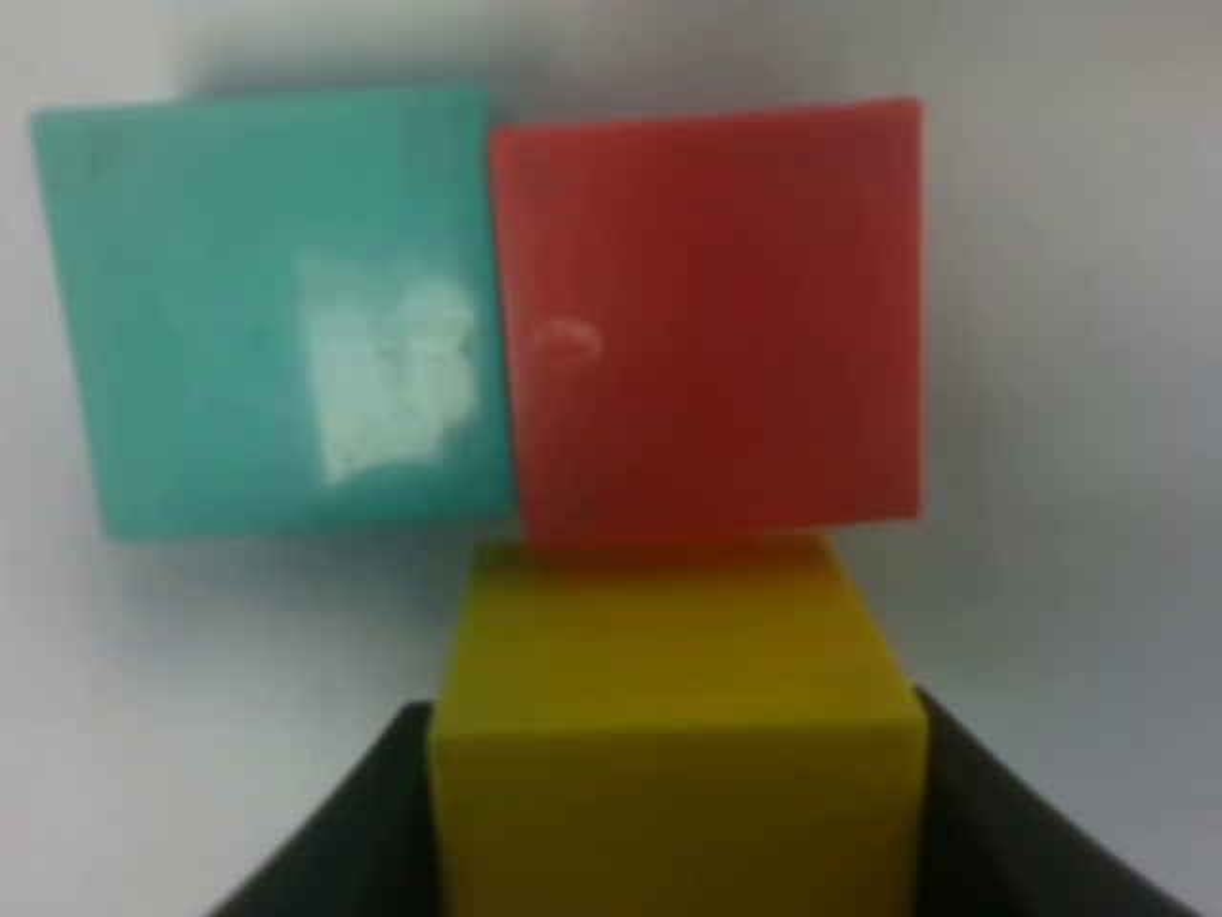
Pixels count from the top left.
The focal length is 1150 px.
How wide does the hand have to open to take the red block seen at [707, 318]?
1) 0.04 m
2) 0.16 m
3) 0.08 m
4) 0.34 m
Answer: 1) 0.04 m
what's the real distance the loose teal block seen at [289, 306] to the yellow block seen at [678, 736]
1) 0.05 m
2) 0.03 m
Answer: 1) 0.05 m
